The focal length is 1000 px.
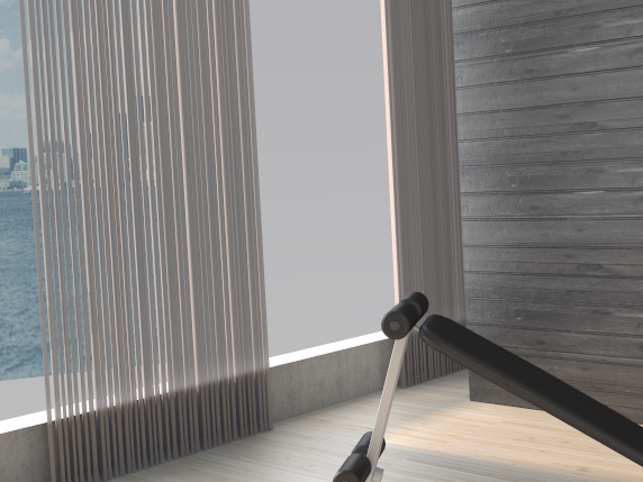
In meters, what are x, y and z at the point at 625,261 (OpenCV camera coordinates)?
(1.30, 0.09, 4.19)

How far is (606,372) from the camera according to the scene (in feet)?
14.1

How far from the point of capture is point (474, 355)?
2781mm

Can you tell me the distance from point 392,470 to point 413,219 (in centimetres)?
177

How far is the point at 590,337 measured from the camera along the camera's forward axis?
434 centimetres

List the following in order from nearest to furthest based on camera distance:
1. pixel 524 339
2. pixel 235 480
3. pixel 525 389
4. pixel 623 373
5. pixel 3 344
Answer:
pixel 525 389 < pixel 235 480 < pixel 623 373 < pixel 524 339 < pixel 3 344

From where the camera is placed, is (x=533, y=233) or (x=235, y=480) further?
(x=533, y=233)

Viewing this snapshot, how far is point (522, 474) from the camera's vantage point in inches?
143

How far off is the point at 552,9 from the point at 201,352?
2.13 m

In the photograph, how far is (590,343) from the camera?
435 centimetres

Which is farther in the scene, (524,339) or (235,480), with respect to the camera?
(524,339)

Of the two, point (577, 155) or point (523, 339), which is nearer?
point (577, 155)

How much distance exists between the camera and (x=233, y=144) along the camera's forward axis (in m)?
4.36

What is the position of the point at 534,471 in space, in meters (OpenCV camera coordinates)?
(0.79, 0.85, 3.67)

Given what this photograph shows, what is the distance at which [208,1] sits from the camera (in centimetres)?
424

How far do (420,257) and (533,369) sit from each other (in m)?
2.33

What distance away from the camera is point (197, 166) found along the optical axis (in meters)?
4.21

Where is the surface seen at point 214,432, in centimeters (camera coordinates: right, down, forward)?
(-45, 81, 428)

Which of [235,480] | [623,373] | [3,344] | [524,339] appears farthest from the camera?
[3,344]

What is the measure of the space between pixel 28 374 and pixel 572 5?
30.6 meters

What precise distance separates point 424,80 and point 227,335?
1854mm

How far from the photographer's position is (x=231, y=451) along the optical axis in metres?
4.21

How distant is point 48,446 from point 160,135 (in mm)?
1285
